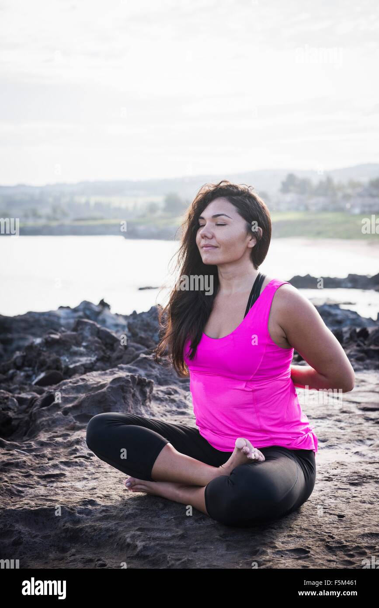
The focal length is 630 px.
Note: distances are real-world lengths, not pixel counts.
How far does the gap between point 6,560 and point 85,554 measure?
323mm

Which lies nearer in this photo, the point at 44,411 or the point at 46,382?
the point at 44,411

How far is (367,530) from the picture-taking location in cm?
271

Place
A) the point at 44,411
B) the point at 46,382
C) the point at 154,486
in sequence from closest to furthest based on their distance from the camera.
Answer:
1. the point at 154,486
2. the point at 44,411
3. the point at 46,382

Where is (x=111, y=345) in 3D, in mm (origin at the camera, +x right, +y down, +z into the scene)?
(-788, 421, 6395)

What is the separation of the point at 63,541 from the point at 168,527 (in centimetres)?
46

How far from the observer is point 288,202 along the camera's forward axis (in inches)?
2058

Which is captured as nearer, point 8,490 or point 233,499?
point 233,499

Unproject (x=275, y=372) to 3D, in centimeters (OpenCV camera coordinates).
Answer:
(40, 32, 294)

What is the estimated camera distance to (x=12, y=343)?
781cm

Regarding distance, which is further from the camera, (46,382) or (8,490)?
(46,382)

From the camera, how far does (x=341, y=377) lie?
117 inches

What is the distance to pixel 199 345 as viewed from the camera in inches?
120

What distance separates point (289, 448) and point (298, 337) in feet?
1.75

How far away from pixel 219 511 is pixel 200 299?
1066 millimetres

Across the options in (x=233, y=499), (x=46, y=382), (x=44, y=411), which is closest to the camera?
(x=233, y=499)

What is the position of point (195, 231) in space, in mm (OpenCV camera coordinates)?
(30, -383, 3361)

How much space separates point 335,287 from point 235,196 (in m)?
11.9

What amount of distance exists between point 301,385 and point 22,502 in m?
1.48

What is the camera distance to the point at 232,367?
291 centimetres

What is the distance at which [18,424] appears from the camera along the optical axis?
14.7 ft

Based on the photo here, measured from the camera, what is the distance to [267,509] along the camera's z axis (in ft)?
8.55

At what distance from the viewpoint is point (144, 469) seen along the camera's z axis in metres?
3.03
